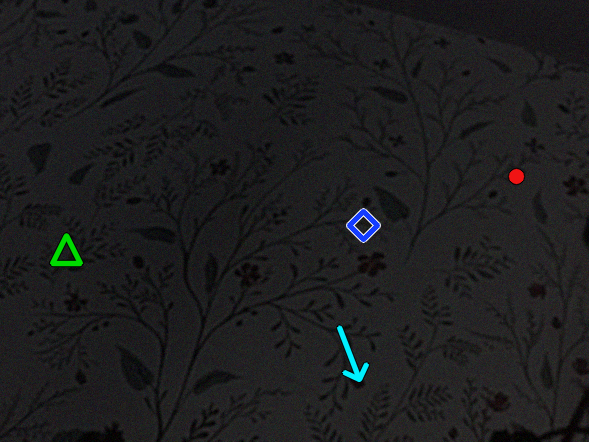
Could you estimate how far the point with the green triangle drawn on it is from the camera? Roughly 42.8 cm.
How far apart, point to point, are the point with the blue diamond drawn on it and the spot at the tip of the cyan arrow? ~10.9 cm
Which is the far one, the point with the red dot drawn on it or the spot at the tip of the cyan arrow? The point with the red dot drawn on it, I'd say.
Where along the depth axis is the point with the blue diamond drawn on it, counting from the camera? Maybe 44.5 cm.
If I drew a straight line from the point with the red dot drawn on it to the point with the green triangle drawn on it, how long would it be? It comes to 30.7 cm.
